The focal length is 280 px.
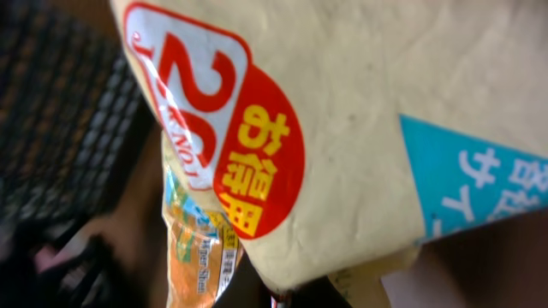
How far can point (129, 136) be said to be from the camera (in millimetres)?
517

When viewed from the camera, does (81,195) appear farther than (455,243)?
Yes

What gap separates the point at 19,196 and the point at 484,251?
602 mm

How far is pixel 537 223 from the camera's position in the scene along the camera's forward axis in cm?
18.5

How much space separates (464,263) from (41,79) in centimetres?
54.0

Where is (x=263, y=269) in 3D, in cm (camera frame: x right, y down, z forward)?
(-0.2, 2.8, 6.6)

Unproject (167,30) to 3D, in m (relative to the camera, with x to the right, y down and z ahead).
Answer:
(-0.024, -0.029, 0.065)

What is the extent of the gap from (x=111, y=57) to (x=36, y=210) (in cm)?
28.8

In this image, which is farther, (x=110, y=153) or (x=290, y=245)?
(x=110, y=153)

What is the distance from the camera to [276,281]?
65mm

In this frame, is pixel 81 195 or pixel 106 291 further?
pixel 81 195

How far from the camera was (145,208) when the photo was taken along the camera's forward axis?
1.659 feet

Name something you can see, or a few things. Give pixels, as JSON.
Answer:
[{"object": "bag", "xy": [342, 128]}]

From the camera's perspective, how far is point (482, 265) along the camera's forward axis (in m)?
0.197

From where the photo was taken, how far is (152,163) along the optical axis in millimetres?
521

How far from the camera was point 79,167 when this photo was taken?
479mm

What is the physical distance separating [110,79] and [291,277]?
1.633ft

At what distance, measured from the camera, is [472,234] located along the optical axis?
0.203 metres
